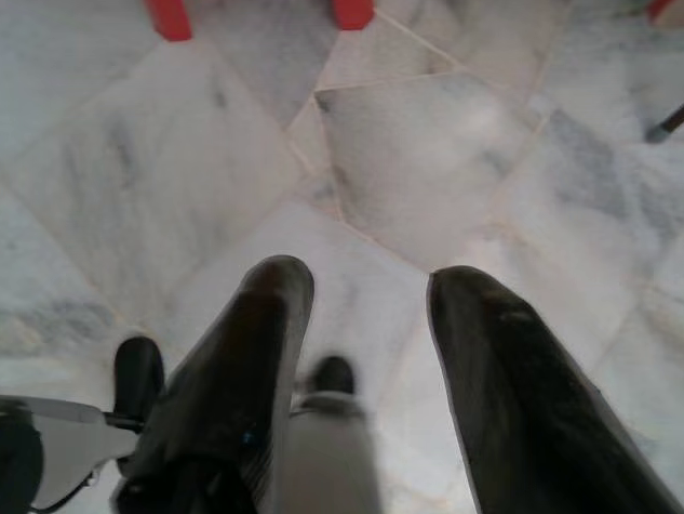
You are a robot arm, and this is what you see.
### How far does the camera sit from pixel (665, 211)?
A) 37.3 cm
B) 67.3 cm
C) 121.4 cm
B

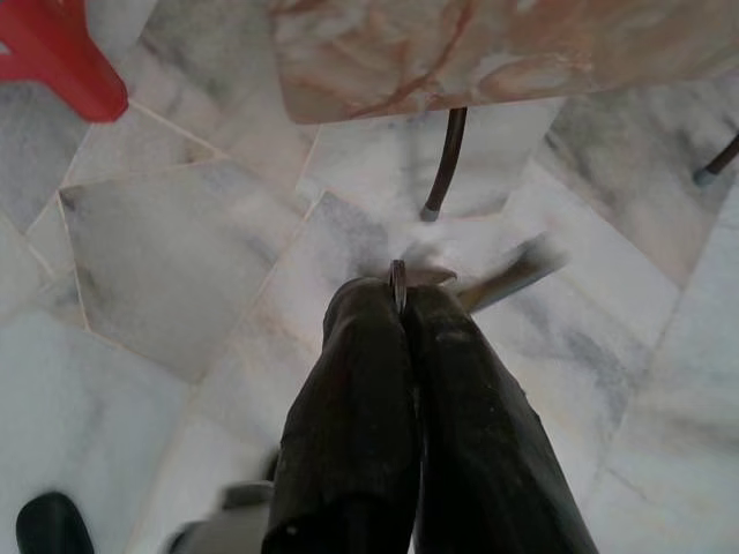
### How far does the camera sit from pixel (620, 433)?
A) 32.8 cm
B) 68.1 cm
B

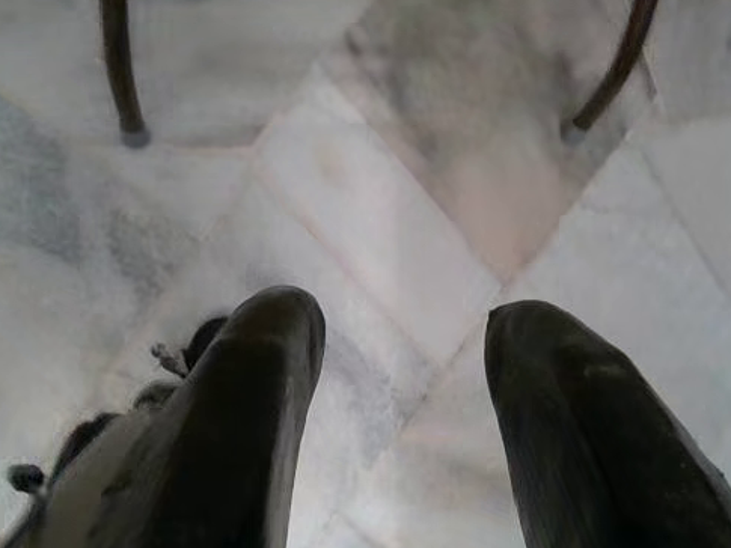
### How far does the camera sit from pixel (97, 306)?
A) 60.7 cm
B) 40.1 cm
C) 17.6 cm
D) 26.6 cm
A

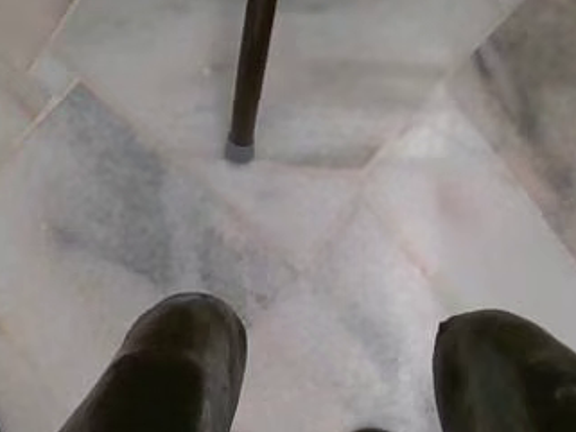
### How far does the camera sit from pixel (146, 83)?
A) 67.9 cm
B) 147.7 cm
A

